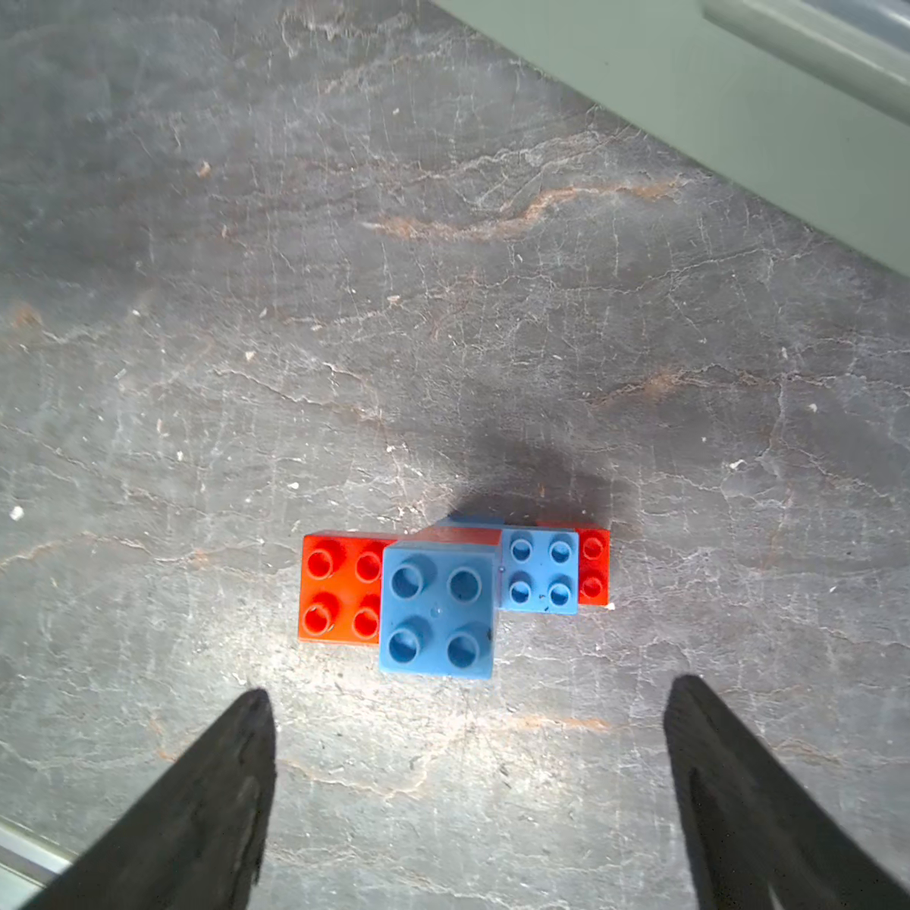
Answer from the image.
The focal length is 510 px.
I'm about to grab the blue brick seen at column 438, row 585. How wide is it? To grasp the blue brick seen at column 438, row 585, the gripper must open about 1.2 in.
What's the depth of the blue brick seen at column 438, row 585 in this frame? The estimated depth of the blue brick seen at column 438, row 585 from the camera is 5.6 in.
